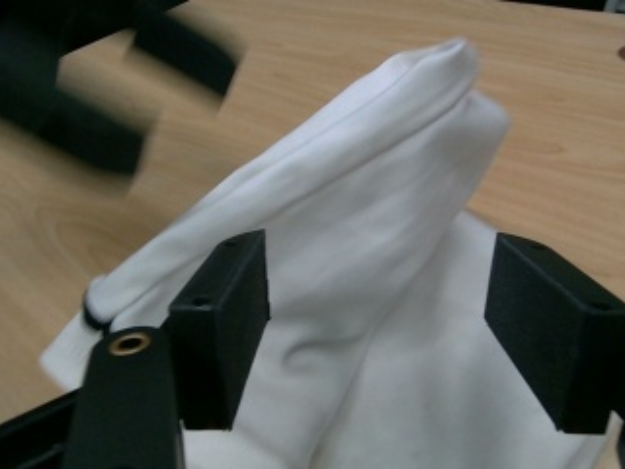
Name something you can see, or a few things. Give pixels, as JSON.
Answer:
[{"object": "cloth", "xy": [366, 264]}]

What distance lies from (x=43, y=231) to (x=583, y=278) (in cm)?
30.3

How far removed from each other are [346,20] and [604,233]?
37.0 cm

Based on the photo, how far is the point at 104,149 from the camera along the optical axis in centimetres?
9.3

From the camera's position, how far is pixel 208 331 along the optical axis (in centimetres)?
7.0

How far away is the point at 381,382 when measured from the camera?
0.17m

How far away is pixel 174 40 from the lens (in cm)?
16.2

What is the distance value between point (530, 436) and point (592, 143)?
206 mm

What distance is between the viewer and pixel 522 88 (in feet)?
1.06

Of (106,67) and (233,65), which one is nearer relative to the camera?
(233,65)

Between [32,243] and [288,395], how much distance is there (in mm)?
205

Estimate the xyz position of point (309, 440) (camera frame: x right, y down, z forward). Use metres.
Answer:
(-0.001, 0.078, 0.159)

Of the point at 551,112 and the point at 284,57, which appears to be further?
the point at 284,57

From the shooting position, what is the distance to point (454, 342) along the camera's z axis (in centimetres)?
17.6

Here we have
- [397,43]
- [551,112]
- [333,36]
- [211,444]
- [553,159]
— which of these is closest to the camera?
[211,444]

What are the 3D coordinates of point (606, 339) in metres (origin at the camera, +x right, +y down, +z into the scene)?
(0.049, 0.017, 0.067)

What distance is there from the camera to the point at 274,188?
127 mm

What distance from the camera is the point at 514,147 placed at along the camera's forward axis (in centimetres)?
27.4
